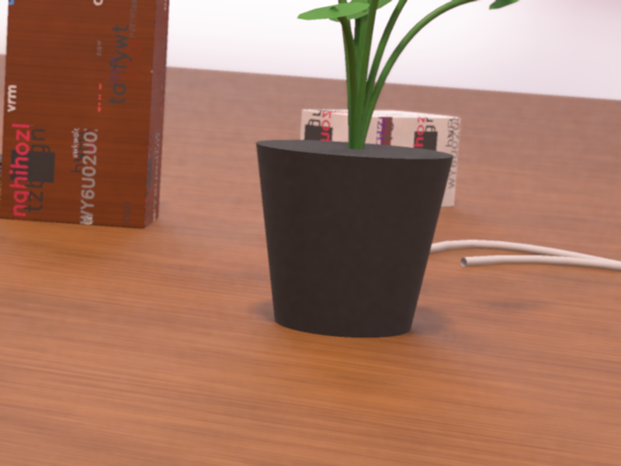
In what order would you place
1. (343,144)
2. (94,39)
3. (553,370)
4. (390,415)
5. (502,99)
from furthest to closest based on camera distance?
(502,99) → (94,39) → (343,144) → (553,370) → (390,415)

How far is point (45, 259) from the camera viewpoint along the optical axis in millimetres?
871

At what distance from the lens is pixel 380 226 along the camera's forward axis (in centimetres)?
68.4

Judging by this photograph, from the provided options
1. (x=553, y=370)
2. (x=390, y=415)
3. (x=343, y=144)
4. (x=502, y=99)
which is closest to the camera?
(x=390, y=415)

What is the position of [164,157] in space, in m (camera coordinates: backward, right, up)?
(-1.627, -0.158, 0.082)

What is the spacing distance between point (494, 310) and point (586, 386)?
0.568ft

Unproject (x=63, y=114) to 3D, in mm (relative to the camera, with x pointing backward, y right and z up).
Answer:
(-1023, -168, 81)

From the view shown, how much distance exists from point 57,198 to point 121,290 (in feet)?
0.867

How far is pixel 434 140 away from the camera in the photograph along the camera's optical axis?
1.278 meters

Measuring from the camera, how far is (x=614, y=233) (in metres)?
1.189

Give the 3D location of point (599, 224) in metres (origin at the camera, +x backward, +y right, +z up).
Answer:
(-1.243, 0.240, 0.007)

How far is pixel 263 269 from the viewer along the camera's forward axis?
0.884 meters

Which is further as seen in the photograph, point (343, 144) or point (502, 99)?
point (502, 99)

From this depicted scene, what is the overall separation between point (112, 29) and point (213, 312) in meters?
0.338

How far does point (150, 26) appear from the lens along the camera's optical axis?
3.322 ft

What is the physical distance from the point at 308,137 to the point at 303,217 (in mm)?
571

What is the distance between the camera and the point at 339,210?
2.233 ft

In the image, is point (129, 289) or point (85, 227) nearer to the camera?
point (129, 289)

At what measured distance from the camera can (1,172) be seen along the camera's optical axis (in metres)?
1.030

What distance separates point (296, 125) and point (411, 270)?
67.04 inches

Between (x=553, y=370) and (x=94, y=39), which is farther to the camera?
(x=94, y=39)

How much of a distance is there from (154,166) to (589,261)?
1.015ft

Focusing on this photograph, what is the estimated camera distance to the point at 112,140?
1023 millimetres
